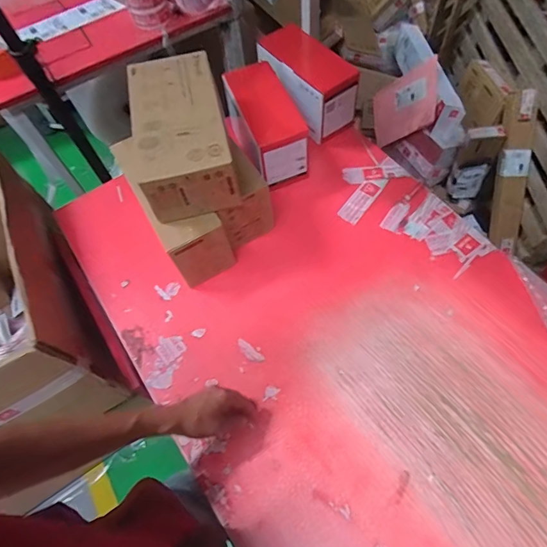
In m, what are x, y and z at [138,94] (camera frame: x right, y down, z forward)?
(-0.243, -0.324, 0.719)

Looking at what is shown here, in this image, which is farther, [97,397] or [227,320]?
[97,397]

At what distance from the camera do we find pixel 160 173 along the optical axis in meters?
0.610

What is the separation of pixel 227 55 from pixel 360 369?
1155 mm

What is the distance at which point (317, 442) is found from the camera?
0.664 meters

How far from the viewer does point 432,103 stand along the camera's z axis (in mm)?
1741

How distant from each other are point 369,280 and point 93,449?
0.549 meters

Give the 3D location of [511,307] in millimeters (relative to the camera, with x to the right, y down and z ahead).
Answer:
(449, 65, 739)

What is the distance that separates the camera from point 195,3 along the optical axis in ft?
3.879

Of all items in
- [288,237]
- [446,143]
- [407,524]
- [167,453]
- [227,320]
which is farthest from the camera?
[446,143]

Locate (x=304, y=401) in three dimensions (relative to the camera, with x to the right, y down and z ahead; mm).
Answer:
(55, 223, 692)

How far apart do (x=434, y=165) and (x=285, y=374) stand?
1475 mm

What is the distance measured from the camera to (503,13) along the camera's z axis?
1802 mm

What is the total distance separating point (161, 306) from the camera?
2.639 ft

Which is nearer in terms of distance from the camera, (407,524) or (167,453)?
(407,524)

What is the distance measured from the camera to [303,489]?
63.2cm

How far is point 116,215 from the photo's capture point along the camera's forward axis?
36.08 inches

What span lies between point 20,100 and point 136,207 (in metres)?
0.491

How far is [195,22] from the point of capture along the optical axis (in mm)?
1187

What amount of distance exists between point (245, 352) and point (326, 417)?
183 mm

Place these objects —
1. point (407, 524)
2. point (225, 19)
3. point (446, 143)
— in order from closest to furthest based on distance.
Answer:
point (407, 524)
point (225, 19)
point (446, 143)

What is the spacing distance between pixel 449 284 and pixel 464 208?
4.320 feet

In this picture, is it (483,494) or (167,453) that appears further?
(167,453)
